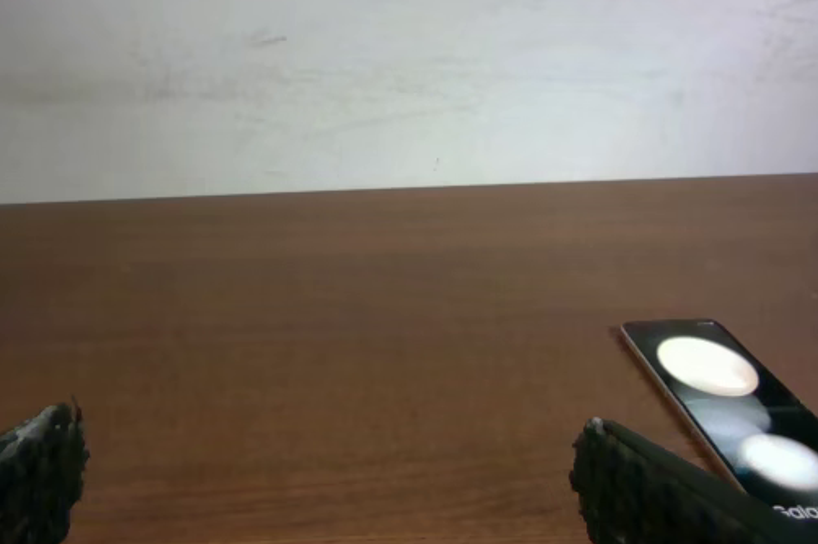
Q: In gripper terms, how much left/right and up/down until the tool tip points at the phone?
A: 9.5 inches right and 5.9 inches down, roughly.
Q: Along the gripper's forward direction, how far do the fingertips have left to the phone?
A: 5.5 inches along the approach axis.
